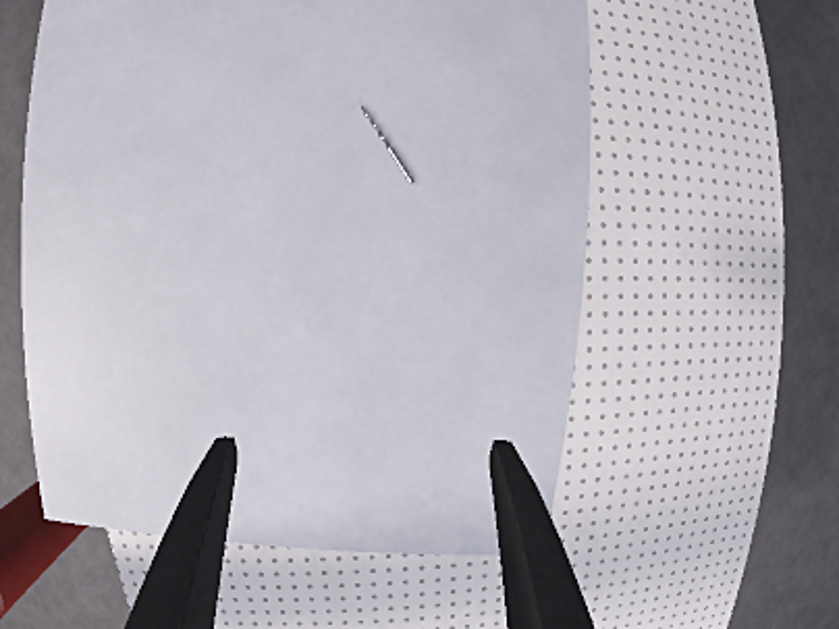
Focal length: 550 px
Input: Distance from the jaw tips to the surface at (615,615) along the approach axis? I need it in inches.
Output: Roughly 3.4 in ahead of the tips.
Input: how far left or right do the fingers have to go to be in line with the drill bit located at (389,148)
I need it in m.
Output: Should be 0.016 m to the right.
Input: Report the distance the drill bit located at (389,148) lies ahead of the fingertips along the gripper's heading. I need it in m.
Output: I'd say 0.273 m.
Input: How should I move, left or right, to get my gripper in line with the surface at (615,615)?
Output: Pretty sure it's right.
